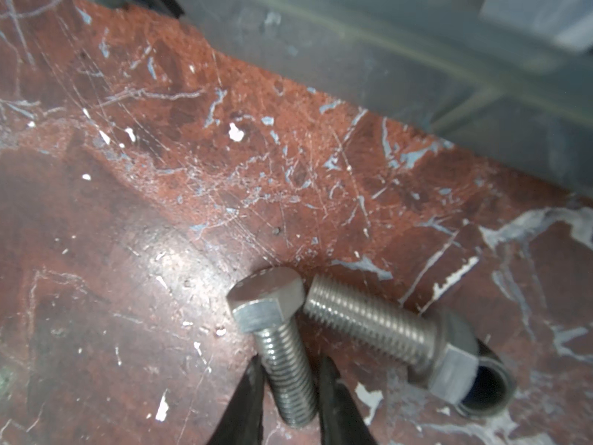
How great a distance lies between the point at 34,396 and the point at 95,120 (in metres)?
0.122

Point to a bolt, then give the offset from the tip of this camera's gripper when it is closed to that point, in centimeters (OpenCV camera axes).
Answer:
[267,302], offset (-0.5, -2.8, -1.7)

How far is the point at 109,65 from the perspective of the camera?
3.71 inches

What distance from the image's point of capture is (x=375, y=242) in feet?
0.303

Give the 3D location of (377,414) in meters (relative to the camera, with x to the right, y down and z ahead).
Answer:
(0.031, 0.070, 0.098)

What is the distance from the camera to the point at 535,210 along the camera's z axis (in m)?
0.087

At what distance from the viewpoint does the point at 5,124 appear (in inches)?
3.95

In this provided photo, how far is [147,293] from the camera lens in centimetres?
10.2

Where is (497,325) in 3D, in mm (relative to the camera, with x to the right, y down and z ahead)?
(71, 34, 92)

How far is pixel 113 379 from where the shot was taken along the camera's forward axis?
4.22 inches

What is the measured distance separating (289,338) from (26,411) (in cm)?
13.7

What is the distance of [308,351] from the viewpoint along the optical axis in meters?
0.098

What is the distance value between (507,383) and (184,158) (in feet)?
0.432

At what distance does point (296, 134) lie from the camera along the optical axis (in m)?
0.091

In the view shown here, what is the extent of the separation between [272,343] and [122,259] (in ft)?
0.232
